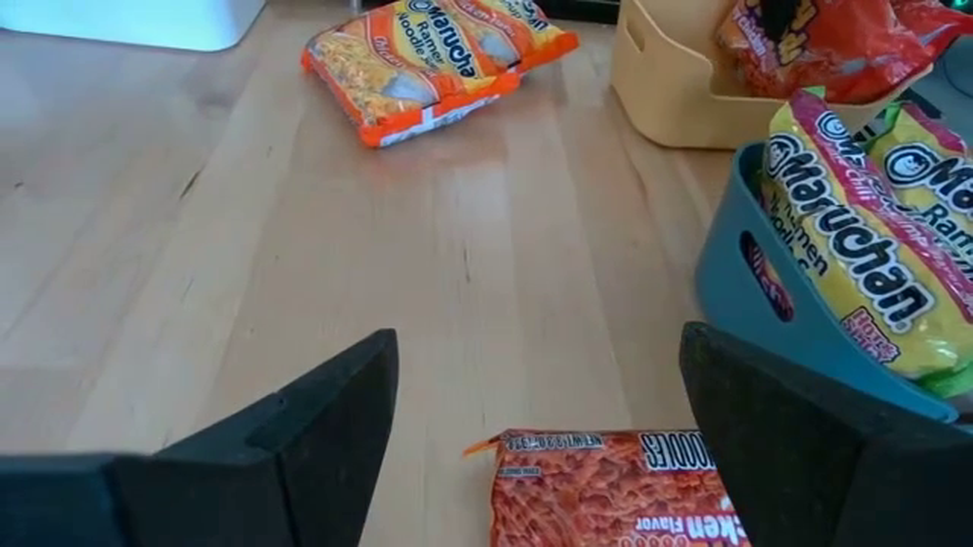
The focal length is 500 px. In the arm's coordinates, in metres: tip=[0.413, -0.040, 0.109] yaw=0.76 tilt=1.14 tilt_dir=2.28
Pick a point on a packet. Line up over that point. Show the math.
Packet: pixel (846, 50)
Spot straight below the gripper: (486, 498)
Offset right in the image ~ 0.252 m
Offset up in the image ~ 0.299 m
Image right, in the arm's axes = (cos(yaw), sin(yaw)) = (cos(0.76), sin(0.76)) = (0.725, 0.689)
Image up, in the arm's axes = (-sin(yaw), cos(yaw)) = (-0.689, 0.725)
Move = offset right * image right + offset up * image up = 0.252 * (0.725, 0.689) + 0.299 * (-0.689, 0.725) = (-0.023, 0.390) m
Goal = tip + move = (0.413, -0.040) + (-0.023, 0.390) = (0.390, 0.350) m
Distance to move = sqrt((-0.023)**2 + 0.390**2) = 0.391 m
Lined up to begin with (within 0.02 m)? 0.391 >= 0.02, so no
